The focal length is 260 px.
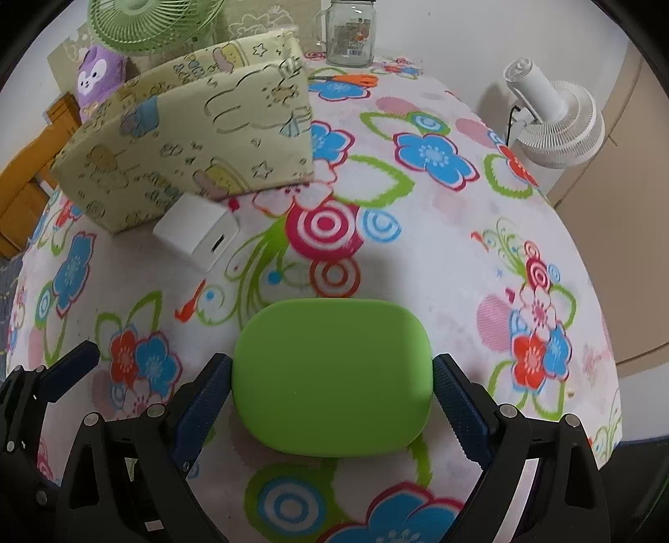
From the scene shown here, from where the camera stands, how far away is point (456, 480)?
0.100 m

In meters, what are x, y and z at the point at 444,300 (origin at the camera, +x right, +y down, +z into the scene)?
(0.067, 0.008, 0.144)

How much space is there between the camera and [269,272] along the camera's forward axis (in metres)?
0.152

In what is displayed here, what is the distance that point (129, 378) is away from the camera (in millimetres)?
123

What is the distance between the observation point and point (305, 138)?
0.141m

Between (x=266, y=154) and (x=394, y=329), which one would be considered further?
(x=266, y=154)

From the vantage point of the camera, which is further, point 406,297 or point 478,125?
point 478,125

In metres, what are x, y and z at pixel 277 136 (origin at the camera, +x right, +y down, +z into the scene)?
(-0.034, -0.090, 0.134)

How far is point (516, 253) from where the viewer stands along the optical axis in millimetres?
157

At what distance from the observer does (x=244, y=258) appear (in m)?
0.157

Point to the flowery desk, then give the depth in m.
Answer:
[439, 259], 0.155 m

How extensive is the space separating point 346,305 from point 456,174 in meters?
0.163

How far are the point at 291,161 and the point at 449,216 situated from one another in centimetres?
11.7

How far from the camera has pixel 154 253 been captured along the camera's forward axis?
0.160 meters

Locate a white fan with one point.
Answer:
(556,121)

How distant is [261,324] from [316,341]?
0.026 metres

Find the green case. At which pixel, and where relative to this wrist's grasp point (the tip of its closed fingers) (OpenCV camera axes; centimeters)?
(332, 378), offset (-0.1, 0.2, -2.6)

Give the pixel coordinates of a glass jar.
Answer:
(350, 33)

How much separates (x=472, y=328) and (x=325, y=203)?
128 mm

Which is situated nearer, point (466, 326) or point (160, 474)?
point (160, 474)

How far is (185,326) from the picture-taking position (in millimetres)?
138
